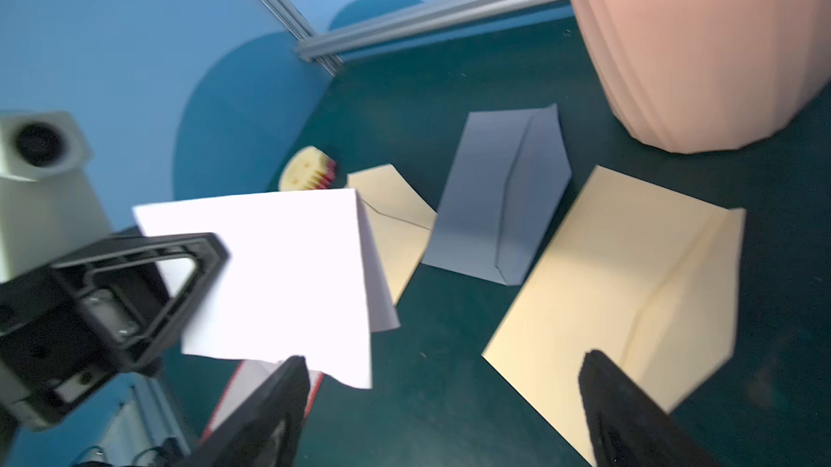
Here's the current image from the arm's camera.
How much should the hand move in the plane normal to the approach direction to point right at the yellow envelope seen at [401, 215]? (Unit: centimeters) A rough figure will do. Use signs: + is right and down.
-5, 14
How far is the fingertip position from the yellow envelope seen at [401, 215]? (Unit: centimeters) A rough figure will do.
36
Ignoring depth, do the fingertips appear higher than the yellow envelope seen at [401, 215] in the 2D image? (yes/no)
No.
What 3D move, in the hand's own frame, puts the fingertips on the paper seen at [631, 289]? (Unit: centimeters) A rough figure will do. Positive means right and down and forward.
17, 10, 15
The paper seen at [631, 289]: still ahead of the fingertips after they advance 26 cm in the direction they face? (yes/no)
No.
